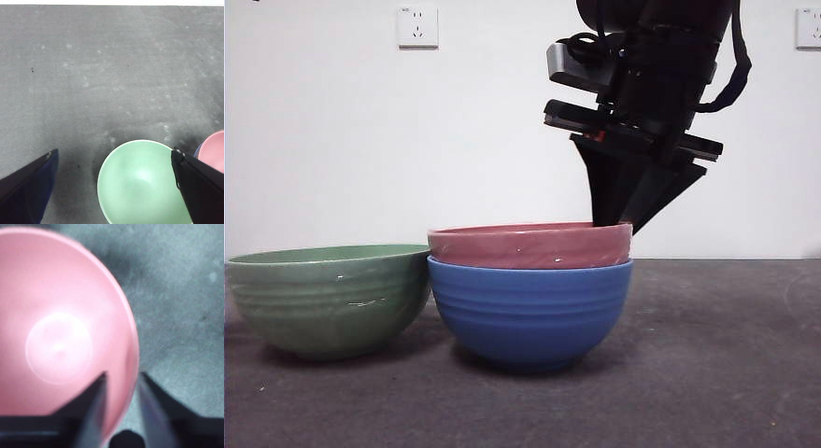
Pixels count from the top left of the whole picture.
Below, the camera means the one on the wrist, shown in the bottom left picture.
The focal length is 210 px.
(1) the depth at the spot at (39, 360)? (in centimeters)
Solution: 19.4
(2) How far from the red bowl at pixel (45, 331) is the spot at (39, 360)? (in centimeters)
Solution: 2.7
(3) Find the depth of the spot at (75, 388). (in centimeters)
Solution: 18.7
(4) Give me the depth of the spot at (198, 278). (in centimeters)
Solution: 20.6
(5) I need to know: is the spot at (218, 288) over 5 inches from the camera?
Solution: yes
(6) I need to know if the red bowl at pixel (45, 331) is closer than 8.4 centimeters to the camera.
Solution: no
